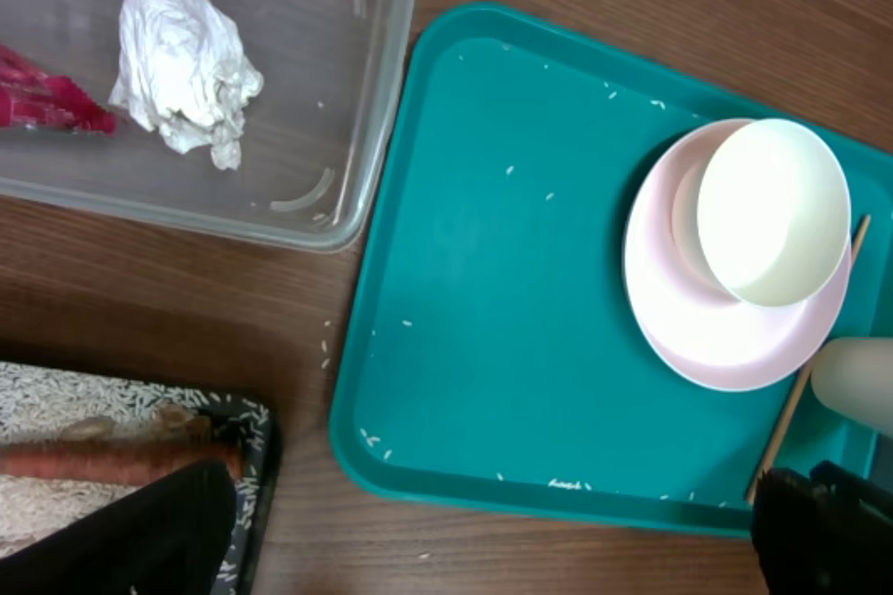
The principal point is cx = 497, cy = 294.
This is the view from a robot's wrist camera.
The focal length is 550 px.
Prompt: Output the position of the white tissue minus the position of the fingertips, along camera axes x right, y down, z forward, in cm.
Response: (-14.6, -13.4, 16.1)

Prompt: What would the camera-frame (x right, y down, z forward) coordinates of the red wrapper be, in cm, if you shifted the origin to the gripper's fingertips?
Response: (-21.8, -12.4, 15.3)

